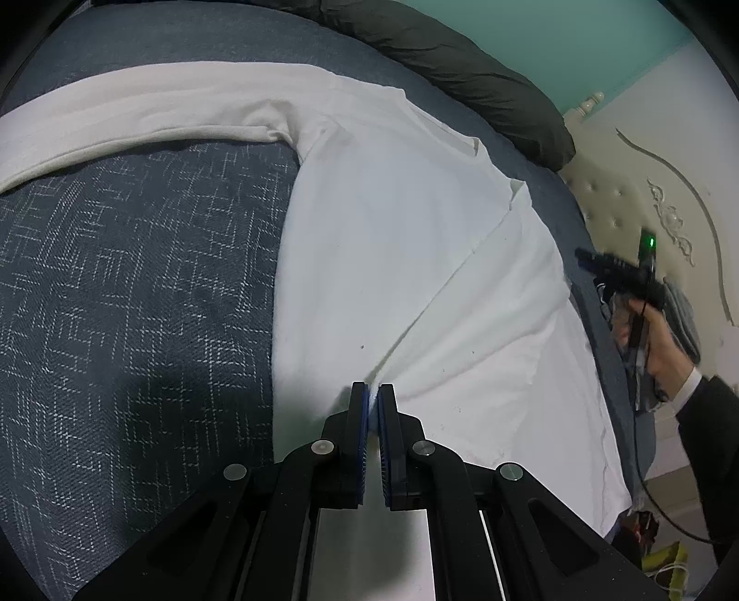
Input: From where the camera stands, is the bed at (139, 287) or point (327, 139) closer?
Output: bed at (139, 287)
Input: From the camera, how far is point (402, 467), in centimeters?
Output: 7.6
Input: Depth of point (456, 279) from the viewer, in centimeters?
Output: 20.4
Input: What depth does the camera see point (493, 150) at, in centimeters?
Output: 58.6
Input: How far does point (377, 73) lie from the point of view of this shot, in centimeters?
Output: 41.1
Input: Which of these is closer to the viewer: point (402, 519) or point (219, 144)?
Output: point (402, 519)
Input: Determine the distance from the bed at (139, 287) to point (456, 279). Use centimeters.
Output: 19.6
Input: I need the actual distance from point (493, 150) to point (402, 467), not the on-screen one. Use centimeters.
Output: 74.7
